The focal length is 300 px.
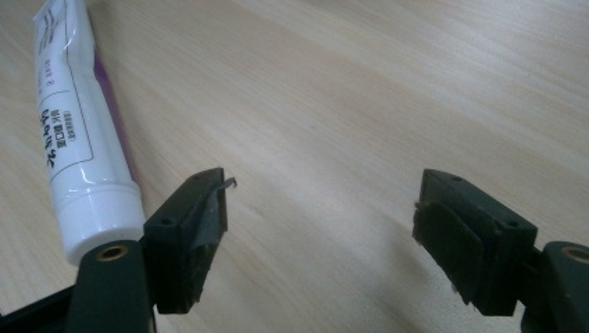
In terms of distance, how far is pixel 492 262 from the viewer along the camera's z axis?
65mm

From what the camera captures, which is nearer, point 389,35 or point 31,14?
point 389,35

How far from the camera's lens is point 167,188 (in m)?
0.140

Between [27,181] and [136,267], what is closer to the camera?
[136,267]

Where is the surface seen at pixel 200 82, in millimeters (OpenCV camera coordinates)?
(-52, -47, 169)

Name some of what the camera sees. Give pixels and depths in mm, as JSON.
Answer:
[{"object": "tube", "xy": [75, 139], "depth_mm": 118}]

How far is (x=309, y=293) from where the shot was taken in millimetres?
114

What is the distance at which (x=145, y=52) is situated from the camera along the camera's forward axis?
0.186m

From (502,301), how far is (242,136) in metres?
0.119

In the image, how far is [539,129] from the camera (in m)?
0.137

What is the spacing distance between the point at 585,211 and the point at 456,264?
3.35 inches

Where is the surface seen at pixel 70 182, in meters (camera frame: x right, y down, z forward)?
(-0.082, 0.006, 0.109)

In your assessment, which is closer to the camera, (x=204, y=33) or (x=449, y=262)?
(x=449, y=262)

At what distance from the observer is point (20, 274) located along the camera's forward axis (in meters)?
0.127

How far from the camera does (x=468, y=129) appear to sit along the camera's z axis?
0.140m

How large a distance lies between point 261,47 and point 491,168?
0.135 metres

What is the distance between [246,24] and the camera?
7.46 inches

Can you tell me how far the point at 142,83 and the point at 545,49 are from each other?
22.0 centimetres
